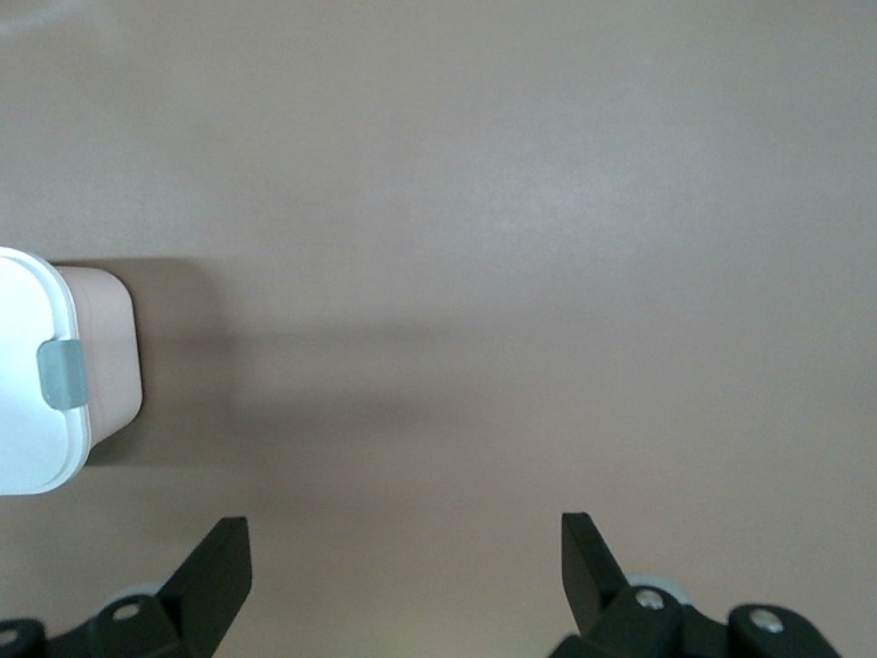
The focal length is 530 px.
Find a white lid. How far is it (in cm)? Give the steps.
Location: (44, 391)
Edge pixels: (45, 262), (45, 491)
Size in pixels = 491 - 262 = 229 px
Real size: about 22.4 cm
Depth = focal length * real size / size in pixels = 530 * 22.4 / 229 = 51.8 cm
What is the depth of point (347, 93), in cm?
58.6
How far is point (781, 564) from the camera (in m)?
0.631
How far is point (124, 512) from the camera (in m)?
0.678
